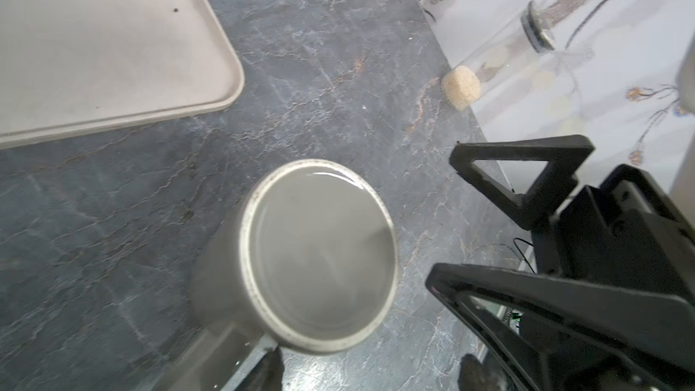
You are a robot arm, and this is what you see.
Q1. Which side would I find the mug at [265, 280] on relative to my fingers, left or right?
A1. Left.

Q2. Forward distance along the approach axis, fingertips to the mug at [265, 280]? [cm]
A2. 1.3 cm.

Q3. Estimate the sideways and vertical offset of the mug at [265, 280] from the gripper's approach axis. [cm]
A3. 3.5 cm left, 2.5 cm up.

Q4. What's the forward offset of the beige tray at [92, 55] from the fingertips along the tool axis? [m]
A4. 0.136 m.

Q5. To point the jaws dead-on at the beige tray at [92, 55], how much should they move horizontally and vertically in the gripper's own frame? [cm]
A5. 17.4 cm left, 9.2 cm up.

